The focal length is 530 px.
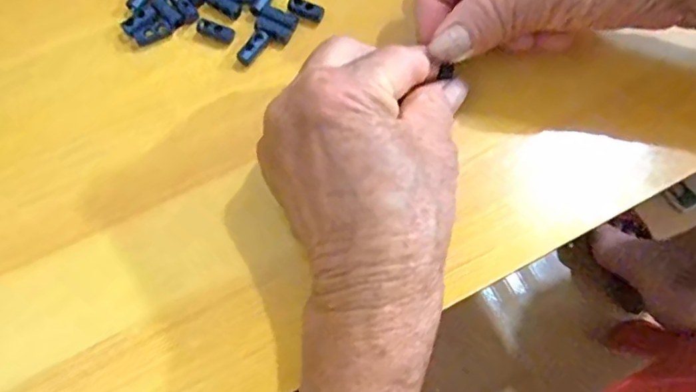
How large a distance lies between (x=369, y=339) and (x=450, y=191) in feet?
0.21

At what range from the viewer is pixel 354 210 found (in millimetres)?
183

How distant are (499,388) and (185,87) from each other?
0.59 m

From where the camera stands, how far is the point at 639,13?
0.21 metres

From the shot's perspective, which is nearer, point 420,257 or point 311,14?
point 420,257

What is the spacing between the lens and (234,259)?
23.4 cm

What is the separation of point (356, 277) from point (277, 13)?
0.505 feet

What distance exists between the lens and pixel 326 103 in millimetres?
184

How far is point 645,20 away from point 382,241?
0.452 feet

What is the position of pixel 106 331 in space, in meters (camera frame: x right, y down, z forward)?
(-0.102, 0.057, 0.225)

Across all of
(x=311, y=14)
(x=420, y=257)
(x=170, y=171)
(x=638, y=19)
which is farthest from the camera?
(x=311, y=14)

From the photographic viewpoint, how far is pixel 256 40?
0.27m

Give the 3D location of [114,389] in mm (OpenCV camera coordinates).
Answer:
(-95, 78, 216)

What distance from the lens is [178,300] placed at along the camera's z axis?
0.23 metres

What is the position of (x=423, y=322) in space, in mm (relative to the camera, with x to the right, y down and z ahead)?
(26, 43, 180)

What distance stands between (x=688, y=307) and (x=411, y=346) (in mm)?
506

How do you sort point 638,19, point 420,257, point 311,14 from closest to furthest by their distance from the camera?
point 420,257, point 638,19, point 311,14

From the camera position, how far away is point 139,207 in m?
0.24

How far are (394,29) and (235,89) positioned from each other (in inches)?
3.43

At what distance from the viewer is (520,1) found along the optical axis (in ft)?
0.72

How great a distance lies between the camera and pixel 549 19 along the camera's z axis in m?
0.22

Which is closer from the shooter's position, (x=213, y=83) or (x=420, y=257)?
(x=420, y=257)
